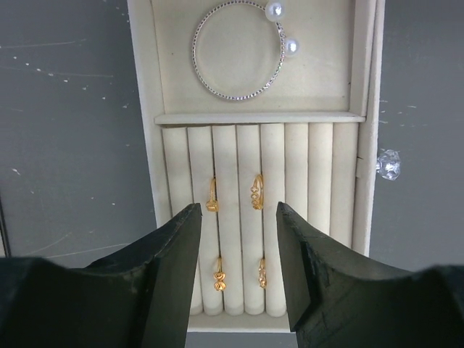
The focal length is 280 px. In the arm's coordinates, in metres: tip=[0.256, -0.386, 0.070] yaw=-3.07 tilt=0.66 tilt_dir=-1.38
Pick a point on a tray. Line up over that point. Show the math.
Tray: at (319, 174)
Where the gripper would land: (243, 191)
Gap right in the picture ≈ 0.048 m
Gap up in the picture ≈ 0.012 m
Picture right, in the arm's axes = (cos(yaw), sin(yaw)) = (cos(-3.07), sin(-3.07)) = (-0.997, -0.072)
Picture up, in the arm's axes = (-sin(yaw), cos(yaw)) = (0.072, -0.997)
Move = gap right × picture right + gap up × picture up = 0.048 × (-0.997, -0.072) + 0.012 × (0.072, -0.997) = (-0.047, -0.015) m
Target = tip + move = (0.256, -0.386) + (-0.047, -0.015) = (0.209, -0.401) m
Distance to move = √((-0.047)² + (-0.015)²) = 0.049 m
Lined up before the move (within 0.02 m)? 0.049 ≥ 0.02, so no
